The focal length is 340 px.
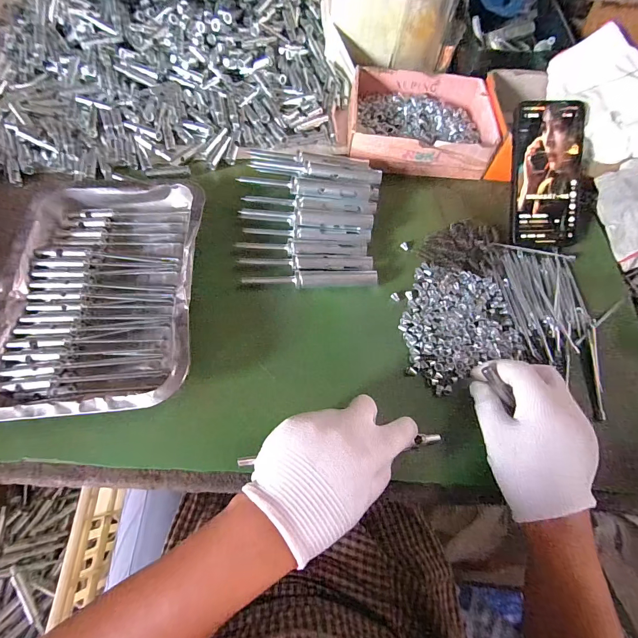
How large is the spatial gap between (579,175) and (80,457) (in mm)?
580

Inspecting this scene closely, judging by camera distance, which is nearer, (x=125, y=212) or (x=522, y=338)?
(x=522, y=338)

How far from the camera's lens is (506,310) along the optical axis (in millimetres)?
364

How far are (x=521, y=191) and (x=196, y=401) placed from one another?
410 mm

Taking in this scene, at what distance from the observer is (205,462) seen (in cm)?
29.8

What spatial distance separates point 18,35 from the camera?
0.47 m

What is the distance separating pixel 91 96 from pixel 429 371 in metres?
0.56

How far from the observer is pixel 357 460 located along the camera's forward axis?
0.768 ft

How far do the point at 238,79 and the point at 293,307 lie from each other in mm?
363

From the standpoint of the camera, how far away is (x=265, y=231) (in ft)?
1.27

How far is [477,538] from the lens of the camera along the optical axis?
476mm

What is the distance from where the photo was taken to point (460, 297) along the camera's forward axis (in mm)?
366

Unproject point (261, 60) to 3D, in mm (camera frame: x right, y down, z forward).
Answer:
(-81, -366, 485)

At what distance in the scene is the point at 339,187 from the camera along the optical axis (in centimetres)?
37.9

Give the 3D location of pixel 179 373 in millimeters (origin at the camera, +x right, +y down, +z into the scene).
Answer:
(-118, 47, 292)

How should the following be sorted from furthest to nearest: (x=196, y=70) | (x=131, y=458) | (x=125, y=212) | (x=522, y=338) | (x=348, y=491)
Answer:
(x=196, y=70), (x=125, y=212), (x=522, y=338), (x=131, y=458), (x=348, y=491)

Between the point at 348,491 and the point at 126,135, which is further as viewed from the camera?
the point at 126,135

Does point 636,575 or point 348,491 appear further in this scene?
point 636,575

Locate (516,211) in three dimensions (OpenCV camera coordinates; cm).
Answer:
(22.4, -12.2, 39.0)

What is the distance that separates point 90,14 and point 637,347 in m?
0.79

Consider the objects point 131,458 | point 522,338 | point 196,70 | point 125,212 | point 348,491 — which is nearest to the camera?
point 348,491

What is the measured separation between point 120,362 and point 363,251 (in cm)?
26.7

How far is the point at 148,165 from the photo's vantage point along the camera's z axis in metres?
0.42
